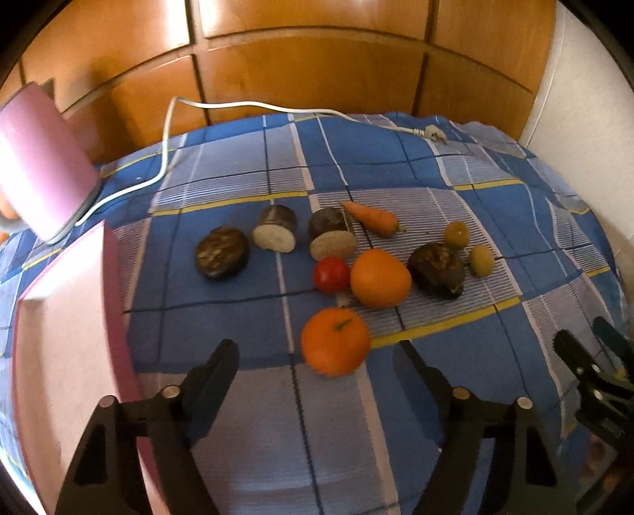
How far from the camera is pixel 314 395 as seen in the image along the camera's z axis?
0.13 metres

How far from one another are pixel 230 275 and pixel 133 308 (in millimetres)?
90

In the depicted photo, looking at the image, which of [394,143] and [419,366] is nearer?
[419,366]

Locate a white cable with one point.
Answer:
[253, 103]

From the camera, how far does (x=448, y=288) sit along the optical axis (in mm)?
155

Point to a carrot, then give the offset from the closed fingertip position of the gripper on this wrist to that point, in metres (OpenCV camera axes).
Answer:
[373,217], offset (0.049, -0.084, 0.067)

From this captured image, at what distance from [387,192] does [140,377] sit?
0.27 m

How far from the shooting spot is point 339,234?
0.16m

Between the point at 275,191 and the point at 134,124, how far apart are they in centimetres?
33.5

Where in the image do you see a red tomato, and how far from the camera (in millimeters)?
[331,274], 160 millimeters

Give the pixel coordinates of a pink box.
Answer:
[71, 317]

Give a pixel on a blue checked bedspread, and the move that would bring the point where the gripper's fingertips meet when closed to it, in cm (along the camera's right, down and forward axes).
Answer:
[455,376], offset (9.6, 3.4, 0.5)

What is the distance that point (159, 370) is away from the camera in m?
0.13

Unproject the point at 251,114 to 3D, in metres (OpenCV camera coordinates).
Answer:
(-0.104, -0.268, 0.329)

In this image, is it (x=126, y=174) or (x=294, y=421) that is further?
(x=126, y=174)

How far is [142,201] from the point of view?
0.723 feet

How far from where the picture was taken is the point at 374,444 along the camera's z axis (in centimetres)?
11.4

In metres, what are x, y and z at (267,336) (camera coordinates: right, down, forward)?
(-0.031, 0.039, 0.153)

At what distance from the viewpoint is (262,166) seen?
25.3 centimetres

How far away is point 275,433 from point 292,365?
4.5 cm

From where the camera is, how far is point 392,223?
19.0cm

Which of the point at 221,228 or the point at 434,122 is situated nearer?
the point at 221,228

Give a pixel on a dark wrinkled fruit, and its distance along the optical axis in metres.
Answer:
(436, 269), 0.157 metres
